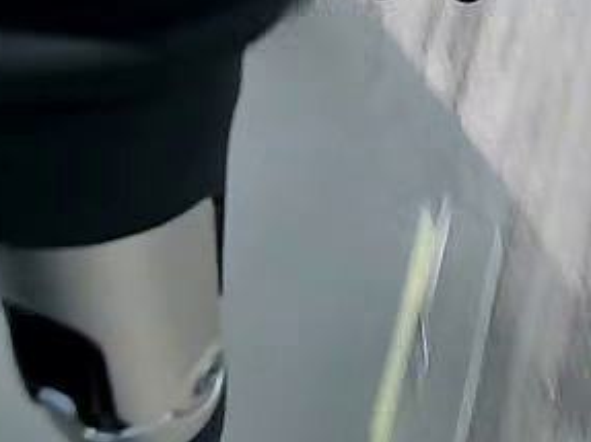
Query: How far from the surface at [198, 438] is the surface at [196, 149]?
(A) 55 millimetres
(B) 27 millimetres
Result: (A)
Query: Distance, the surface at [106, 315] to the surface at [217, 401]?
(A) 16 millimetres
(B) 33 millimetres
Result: (B)
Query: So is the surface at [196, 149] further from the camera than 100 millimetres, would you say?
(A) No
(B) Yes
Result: (A)
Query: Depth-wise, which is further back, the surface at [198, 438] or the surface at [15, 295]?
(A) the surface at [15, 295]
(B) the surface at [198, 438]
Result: (B)
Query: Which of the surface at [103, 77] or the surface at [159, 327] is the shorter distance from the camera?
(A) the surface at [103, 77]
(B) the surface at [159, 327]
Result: (A)
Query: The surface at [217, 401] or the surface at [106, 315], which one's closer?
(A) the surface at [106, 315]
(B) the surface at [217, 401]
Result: (A)
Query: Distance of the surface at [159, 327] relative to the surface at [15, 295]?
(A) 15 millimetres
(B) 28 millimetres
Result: (A)
